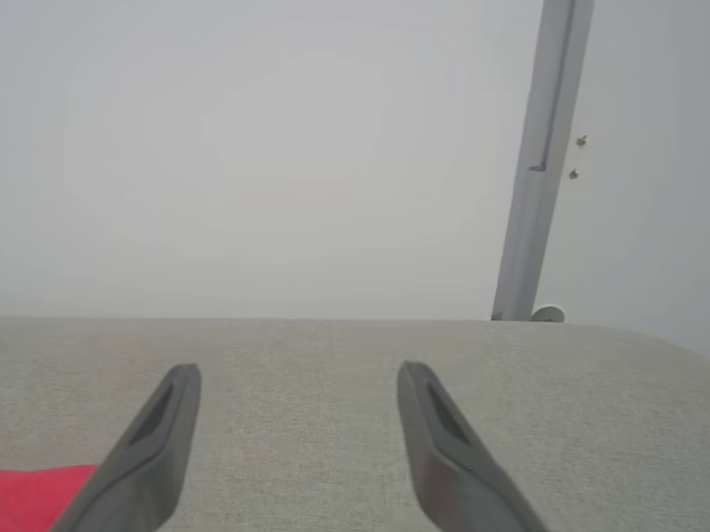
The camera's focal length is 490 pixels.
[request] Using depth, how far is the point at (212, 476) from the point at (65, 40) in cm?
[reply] distance from the point at (212, 476) to the point at (65, 40) is roughly 49.4 centimetres
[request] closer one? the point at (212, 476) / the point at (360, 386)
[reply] The point at (212, 476) and the point at (360, 386) differ in depth, and the closer of them is the point at (212, 476).
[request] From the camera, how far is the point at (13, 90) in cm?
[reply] The point at (13, 90) lies at roughly 51.3 centimetres from the camera.
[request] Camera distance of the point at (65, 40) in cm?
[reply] In this image, the depth of the point at (65, 40) is roughly 49.9 centimetres.
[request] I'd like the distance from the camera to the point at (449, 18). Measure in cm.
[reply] From the lens, the point at (449, 18) is about 53.8 centimetres away.
